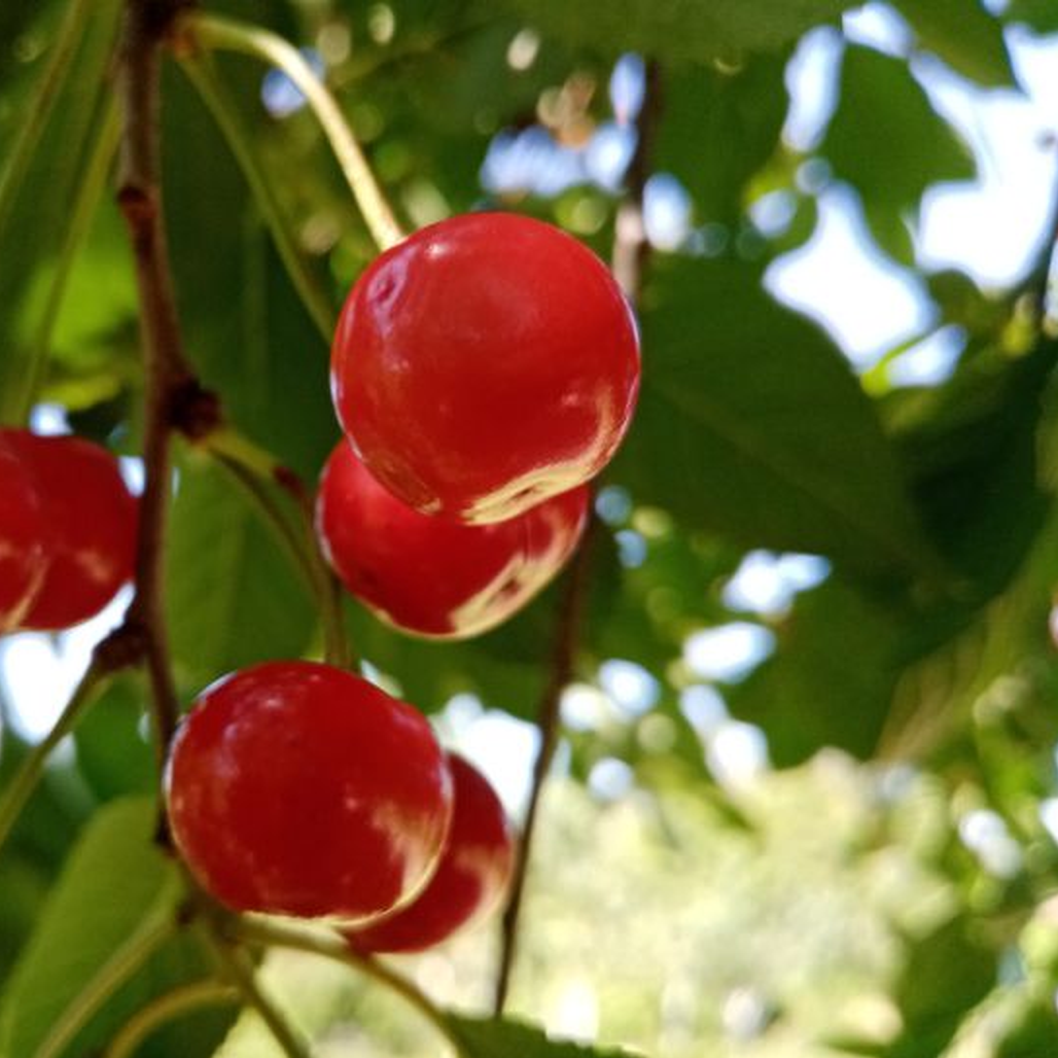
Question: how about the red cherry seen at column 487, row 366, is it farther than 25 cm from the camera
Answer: Nope.

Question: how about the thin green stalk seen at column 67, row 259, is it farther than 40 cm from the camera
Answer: Nope.

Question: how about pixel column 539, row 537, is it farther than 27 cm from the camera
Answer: Nope.

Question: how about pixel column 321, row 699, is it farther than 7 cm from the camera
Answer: Yep.

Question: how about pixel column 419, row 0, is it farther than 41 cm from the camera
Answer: Nope.

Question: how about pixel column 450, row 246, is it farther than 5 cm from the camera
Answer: Yep.

